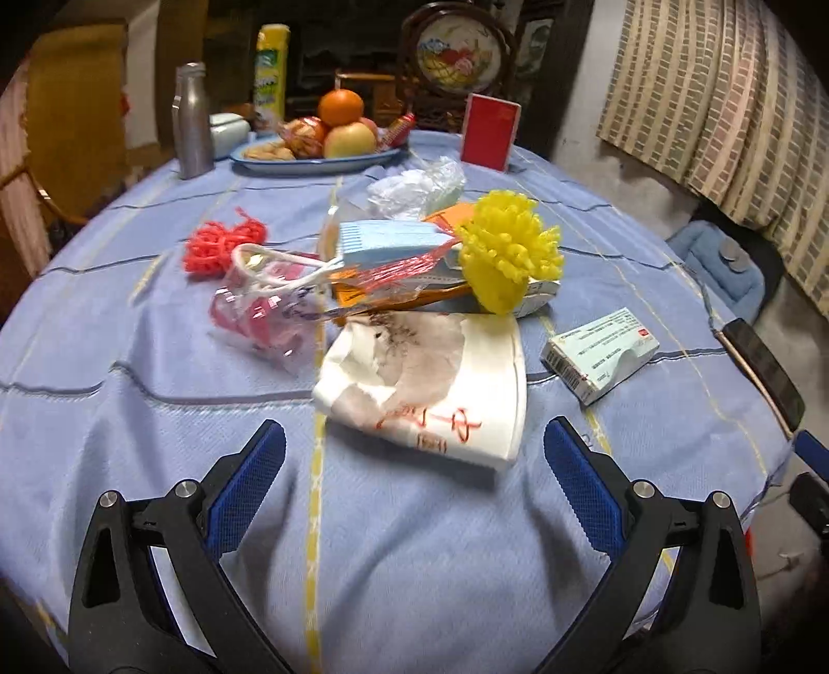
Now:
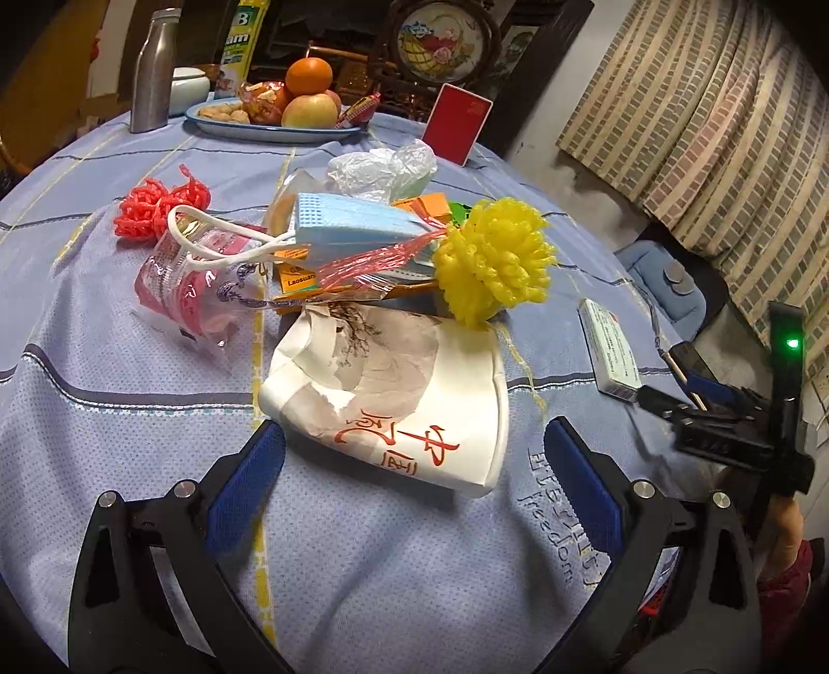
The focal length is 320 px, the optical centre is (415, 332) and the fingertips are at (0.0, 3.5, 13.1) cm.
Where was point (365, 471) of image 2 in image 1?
[406, 454]
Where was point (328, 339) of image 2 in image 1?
[368, 344]
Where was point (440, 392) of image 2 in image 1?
[467, 378]
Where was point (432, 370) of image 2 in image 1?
[461, 361]
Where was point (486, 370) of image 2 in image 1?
[507, 355]
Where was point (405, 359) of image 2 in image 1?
[437, 354]
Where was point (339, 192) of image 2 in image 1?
[380, 215]
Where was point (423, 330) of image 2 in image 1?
[450, 327]
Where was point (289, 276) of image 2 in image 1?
[346, 293]
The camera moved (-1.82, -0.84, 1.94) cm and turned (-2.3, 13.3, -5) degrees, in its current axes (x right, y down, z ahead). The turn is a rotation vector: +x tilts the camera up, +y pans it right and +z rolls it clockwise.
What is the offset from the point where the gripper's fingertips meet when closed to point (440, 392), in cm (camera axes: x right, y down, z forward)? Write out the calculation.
Same point in image 1: (467, 378)
Lens distortion: small
Without the rotation = (467, 378) rotated by (2.3, -13.3, 5) degrees = (389, 366)
Disparity in x = 389 - 440 = -51 px
Pixels from centre = 389 - 415 = -26 px
Depth = (focal length * move right - pixels from centre * move ahead) / disparity = (320 * (-1.82) - (-26) * 1.94) / (-51) = (-582.4 - (-50.44)) / (-51) = -531.96 / (-51) = 10.4 cm
Right of the camera = (x - centre x) * depth / focal length = (440 - 415) * 10.4 / 320 = 0.8 cm
Down from the camera = (y - centre y) * depth / focal length = (392 - 332) * 10.4 / 320 = 1.9 cm
Offset = (right, down, depth) - fingertips = (0.8, 1.9, 10.4) - (0.0, 3.5, 13.1) = (0.8, -1.6, -2.7) cm
Between the fingers? no
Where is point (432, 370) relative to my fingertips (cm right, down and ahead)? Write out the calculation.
Same point in image 1: (461, 361)
Lens distortion: small
Without the rotation = (461, 361) rotated by (2.3, -13.3, 5) degrees = (384, 349)
Disparity in x = 384 - 432 = -48 px
Pixels from centre = 384 - 415 = -31 px
Depth = (focal length * move right - pixels from centre * move ahead) / disparity = (320 * (-1.82) - (-31) * 1.94) / (-48) = (-582.4 - (-60.14)) / (-48) = -522.26 / (-48) = 10.9 cm
Right of the camera = (x - centre x) * depth / focal length = (432 - 415) * 10.9 / 320 = 0.6 cm
Down from the camera = (y - centre y) * depth / focal length = (370 - 332) * 10.9 / 320 = 1.3 cm
Offset = (right, down, depth) - fingertips = (0.6, 1.3, 10.9) - (0.0, 3.5, 13.1) = (0.6, -2.2, -2.2) cm
Between the fingers? no
